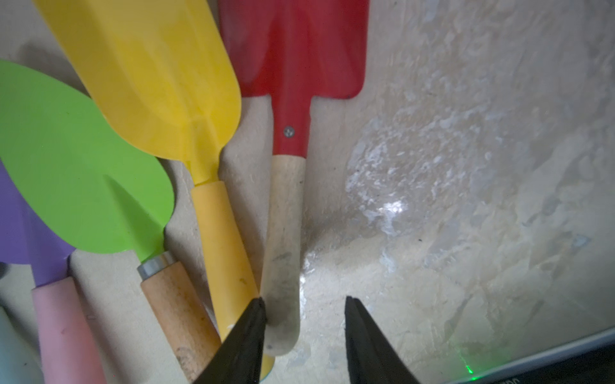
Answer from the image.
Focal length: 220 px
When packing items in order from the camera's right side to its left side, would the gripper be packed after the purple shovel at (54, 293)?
No.
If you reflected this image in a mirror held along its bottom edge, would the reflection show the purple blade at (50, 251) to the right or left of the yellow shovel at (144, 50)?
Left.
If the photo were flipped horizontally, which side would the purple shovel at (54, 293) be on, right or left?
Right.
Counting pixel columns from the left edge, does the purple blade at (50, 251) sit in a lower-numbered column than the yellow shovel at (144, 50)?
Yes.
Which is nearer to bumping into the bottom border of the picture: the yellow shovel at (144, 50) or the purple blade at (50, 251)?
The purple blade.
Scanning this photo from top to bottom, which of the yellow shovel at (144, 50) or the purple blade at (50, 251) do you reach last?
The purple blade.
